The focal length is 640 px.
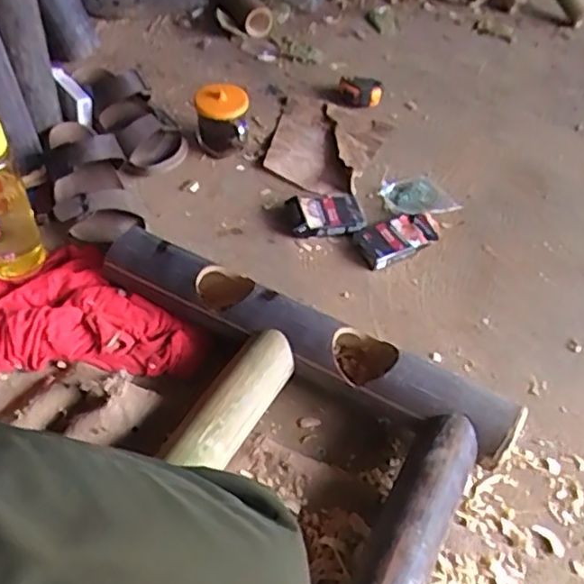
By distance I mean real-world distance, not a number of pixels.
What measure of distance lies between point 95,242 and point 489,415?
509mm

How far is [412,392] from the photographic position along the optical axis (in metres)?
0.66

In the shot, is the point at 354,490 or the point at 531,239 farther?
the point at 531,239

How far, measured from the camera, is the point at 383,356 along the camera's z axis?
2.289ft

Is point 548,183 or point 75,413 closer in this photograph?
point 75,413

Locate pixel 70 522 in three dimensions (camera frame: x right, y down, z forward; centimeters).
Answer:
(-14.0, 14.6, 40.4)

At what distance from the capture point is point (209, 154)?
3.132 ft

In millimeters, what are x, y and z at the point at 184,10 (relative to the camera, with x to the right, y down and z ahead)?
(-200, -524, 1190)

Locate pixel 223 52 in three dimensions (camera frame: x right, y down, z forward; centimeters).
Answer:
(-11.7, -41.2, 110.0)

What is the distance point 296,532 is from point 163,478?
10.9 centimetres

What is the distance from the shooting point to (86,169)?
884mm

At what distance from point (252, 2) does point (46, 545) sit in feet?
3.35

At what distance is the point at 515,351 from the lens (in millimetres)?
796

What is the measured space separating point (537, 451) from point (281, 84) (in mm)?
694

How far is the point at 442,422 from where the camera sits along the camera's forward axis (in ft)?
2.09

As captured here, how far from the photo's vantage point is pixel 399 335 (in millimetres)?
791

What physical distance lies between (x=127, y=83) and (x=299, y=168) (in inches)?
11.29

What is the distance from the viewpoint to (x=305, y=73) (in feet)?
3.57

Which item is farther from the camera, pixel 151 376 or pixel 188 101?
pixel 188 101

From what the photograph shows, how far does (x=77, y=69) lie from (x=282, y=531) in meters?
0.85

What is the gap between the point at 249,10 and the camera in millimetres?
1128

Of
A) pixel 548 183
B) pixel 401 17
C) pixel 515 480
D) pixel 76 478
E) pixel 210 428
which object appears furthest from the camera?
pixel 401 17

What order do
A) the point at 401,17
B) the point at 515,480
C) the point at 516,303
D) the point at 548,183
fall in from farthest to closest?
the point at 401,17 → the point at 548,183 → the point at 516,303 → the point at 515,480
